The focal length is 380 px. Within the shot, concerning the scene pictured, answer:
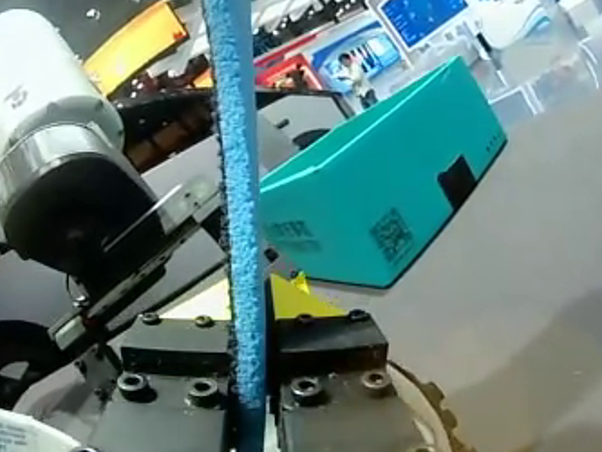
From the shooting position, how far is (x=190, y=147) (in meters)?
2.55

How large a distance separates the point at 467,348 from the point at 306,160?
1.867 feet

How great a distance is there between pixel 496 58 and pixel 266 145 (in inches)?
223.09

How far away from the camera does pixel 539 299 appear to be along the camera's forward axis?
21.7 cm

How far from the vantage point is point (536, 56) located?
174.98 inches

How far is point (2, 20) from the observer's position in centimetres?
22.8

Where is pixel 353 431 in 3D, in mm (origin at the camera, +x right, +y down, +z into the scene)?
(10, 38, 63)

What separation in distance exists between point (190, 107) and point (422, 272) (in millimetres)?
2534

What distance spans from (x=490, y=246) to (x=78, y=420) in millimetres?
557

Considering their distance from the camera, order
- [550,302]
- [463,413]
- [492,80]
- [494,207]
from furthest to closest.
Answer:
[492,80] > [494,207] > [550,302] > [463,413]

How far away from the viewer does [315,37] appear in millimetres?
7056

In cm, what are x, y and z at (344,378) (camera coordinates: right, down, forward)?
(1.0, 3.3, 7.8)

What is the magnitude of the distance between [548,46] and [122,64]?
6.92 m

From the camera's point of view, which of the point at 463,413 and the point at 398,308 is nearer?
the point at 463,413

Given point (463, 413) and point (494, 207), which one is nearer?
point (463, 413)

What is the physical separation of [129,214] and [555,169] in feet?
1.26

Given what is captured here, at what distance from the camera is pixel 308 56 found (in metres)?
7.08

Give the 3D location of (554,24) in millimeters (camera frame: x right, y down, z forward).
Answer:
(3943, -2677, 4253)

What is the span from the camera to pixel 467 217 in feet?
1.27

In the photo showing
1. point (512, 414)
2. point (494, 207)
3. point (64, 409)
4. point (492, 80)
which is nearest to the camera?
point (512, 414)

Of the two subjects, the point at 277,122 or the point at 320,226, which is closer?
the point at 320,226

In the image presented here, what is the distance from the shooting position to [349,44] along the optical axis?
6996 mm

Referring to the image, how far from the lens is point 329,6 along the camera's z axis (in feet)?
22.93
